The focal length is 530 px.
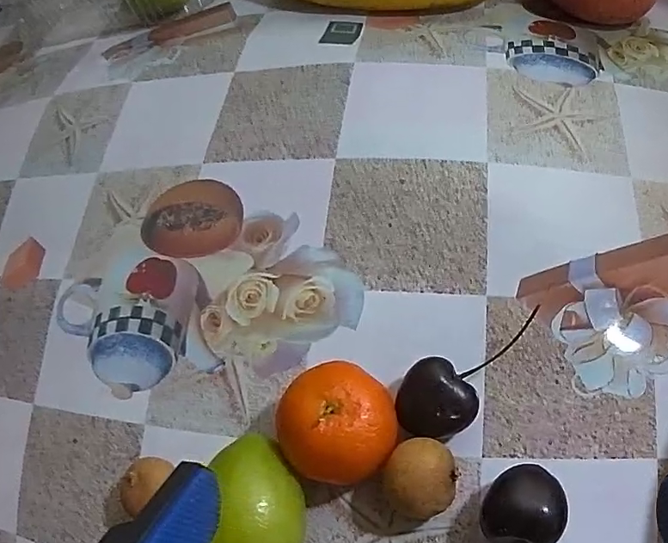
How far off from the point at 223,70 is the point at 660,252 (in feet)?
0.790

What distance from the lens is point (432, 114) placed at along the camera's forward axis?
23.8 centimetres

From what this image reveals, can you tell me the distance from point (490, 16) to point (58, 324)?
0.918 feet

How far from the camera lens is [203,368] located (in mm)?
208

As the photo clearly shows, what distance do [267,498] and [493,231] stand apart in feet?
0.439

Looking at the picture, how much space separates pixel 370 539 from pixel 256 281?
11.1 centimetres

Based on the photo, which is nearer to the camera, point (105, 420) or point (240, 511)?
point (240, 511)

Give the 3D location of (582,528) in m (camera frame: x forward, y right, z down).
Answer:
(0.154, 0.084, 0.090)

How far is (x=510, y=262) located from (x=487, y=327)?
29mm

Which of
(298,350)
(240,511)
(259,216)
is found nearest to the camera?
(240,511)

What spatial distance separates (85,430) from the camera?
0.675ft

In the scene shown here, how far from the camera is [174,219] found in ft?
0.792

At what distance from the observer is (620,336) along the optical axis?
0.180 m

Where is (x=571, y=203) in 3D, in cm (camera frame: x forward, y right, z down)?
(20.7, 9.9, -3.0)

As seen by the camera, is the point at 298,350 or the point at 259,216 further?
the point at 259,216

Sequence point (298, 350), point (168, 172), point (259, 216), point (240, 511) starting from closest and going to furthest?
point (240, 511) < point (298, 350) < point (259, 216) < point (168, 172)

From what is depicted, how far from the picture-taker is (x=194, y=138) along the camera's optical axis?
0.853 ft

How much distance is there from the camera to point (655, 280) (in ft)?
0.613

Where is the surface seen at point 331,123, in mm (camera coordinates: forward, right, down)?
(245, -3, -70)

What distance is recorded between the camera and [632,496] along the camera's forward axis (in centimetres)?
15.5

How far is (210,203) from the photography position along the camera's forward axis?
0.790ft
